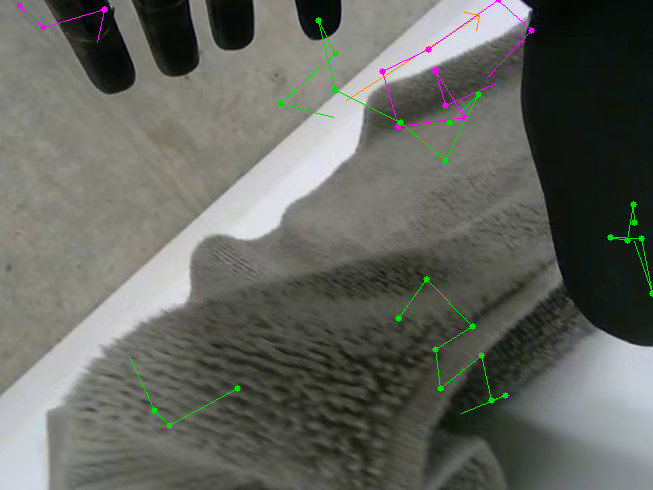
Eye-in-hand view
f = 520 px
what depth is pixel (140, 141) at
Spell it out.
Sixty-five centimetres.
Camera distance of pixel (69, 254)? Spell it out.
Sixty-one centimetres.
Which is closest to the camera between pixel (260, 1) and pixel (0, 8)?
Pixel (0, 8).
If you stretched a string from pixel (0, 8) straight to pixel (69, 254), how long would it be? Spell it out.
Twenty-eight centimetres.
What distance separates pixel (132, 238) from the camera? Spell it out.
Sixty-five centimetres.
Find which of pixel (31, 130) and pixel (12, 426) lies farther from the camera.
Pixel (31, 130).
